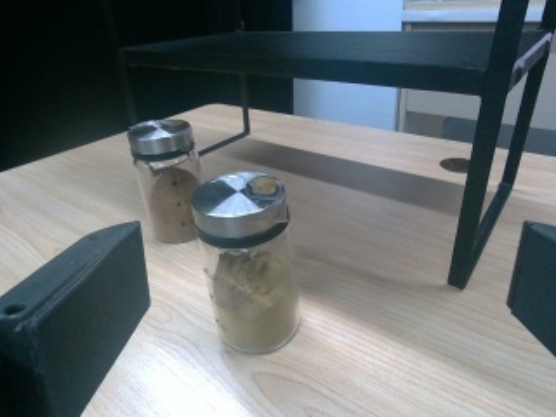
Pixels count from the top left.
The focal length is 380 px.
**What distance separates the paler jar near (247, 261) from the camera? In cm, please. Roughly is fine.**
28

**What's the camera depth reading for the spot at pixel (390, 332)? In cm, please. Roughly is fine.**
32

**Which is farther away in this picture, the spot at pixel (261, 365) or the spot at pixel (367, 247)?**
spot at pixel (367, 247)

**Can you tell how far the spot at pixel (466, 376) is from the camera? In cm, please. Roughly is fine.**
28

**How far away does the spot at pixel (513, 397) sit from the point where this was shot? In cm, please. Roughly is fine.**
26

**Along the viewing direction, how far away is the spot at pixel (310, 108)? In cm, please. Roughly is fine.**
205

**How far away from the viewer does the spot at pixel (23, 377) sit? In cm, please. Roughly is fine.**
6

